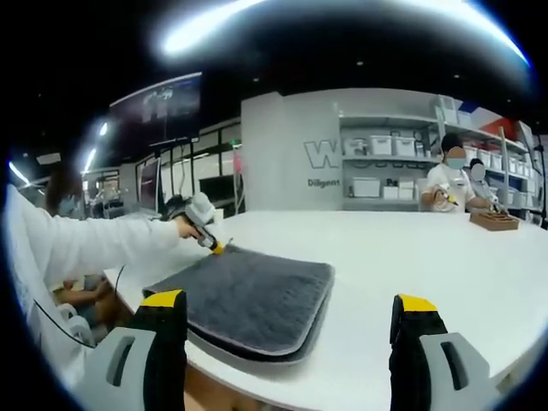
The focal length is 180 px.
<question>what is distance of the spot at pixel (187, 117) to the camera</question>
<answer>Close to 0.653 meters.</answer>
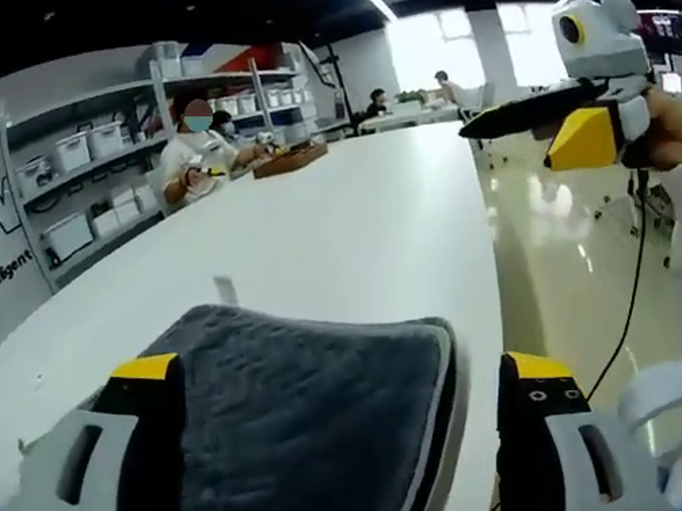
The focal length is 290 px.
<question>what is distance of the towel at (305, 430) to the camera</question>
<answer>Close to 0.165 meters.</answer>
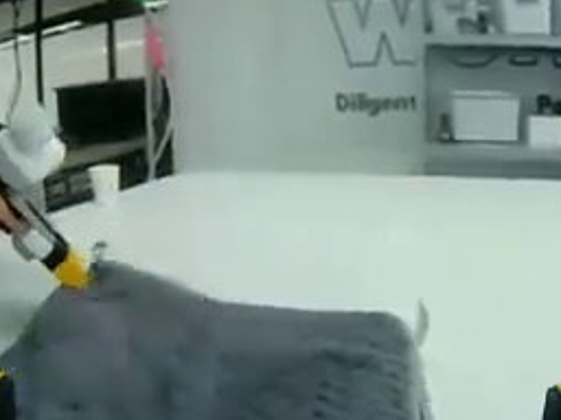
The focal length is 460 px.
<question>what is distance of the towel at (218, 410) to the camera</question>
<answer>Close to 0.310 meters.</answer>
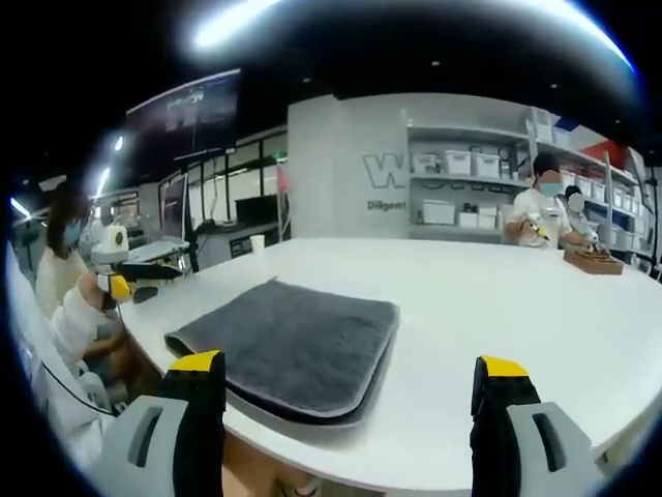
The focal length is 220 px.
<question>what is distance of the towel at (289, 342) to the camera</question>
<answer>Close to 0.334 meters.</answer>
